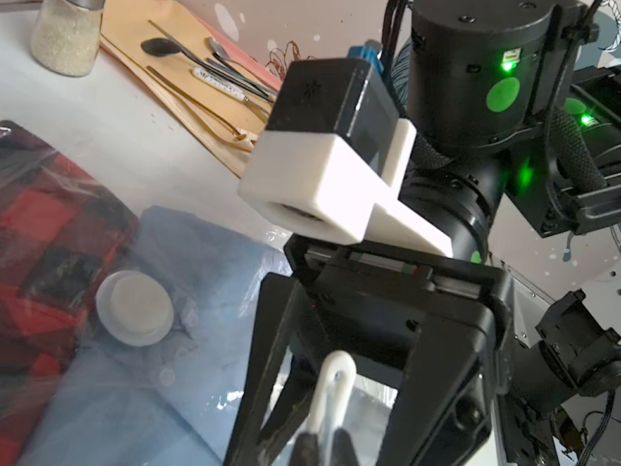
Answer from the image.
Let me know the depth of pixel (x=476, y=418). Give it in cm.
Around 14.3 cm.
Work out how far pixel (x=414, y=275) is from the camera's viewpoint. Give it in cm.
Roughly 17.2 cm.
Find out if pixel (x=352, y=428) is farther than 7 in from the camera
yes
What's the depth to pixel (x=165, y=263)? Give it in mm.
Estimated at 373 mm.
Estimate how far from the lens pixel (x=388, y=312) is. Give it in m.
Its depth is about 0.169 m.
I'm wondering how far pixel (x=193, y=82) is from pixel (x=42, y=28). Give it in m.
approx 0.200 m
